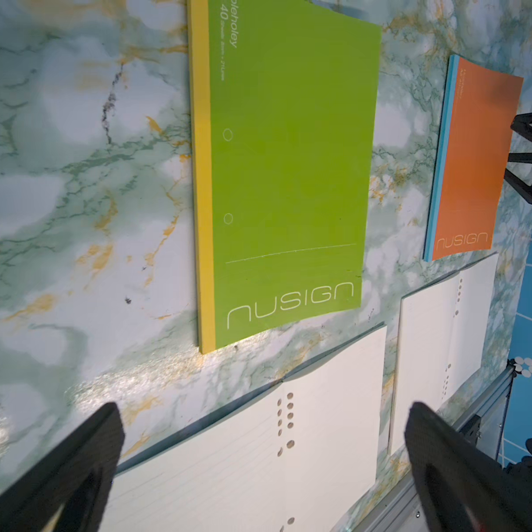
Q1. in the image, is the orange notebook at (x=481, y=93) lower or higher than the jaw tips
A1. Higher.

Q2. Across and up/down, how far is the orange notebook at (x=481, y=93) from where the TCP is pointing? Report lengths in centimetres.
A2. Right: 27.1 centimeters / up: 8.5 centimeters.

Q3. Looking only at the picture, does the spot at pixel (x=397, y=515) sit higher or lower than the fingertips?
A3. Lower.

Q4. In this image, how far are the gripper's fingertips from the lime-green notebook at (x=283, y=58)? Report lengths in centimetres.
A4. About 19.4 centimeters.

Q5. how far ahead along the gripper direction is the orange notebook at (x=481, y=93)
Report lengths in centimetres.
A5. About 33.9 centimeters.

